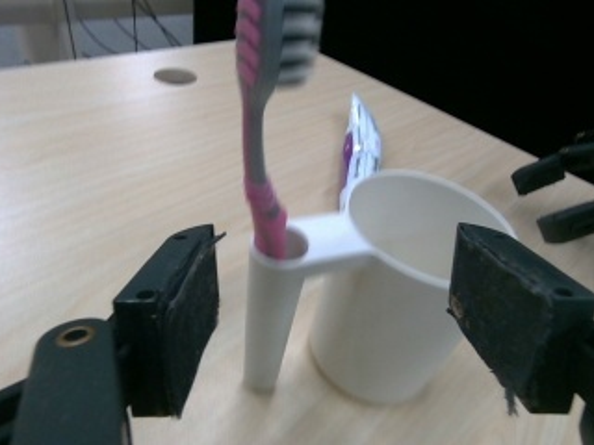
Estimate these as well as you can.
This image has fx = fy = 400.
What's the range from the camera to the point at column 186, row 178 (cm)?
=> Roughly 32.7 cm.
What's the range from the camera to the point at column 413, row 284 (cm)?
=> Roughly 14.4 cm.
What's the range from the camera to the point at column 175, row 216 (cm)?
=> Roughly 29.0 cm.
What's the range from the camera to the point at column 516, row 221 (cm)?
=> Roughly 35.8 cm.
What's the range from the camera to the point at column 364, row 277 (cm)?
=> Roughly 15.6 cm.
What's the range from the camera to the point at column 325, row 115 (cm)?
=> Roughly 47.6 cm.
